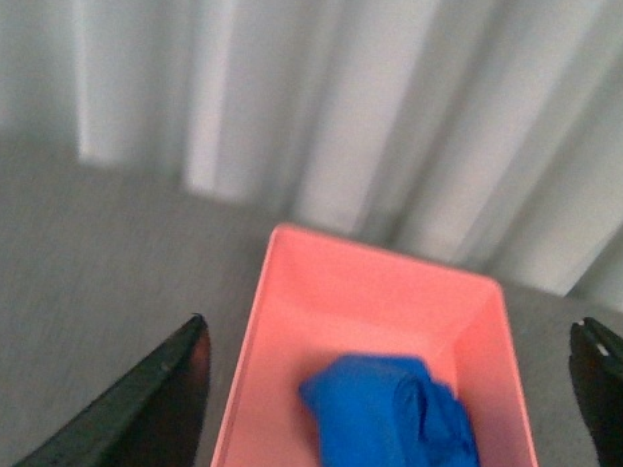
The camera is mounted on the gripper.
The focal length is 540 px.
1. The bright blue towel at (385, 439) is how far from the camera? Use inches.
Approximately 16.5 in.
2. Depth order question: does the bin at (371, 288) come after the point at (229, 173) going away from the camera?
no
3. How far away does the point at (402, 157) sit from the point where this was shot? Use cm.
Close to 64.5 cm.
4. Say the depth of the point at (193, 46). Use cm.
60.7 cm, roughly.
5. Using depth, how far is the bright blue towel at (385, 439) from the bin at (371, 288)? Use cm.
I'd say 19.3 cm.
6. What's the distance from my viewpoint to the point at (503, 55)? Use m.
About 0.540 m.
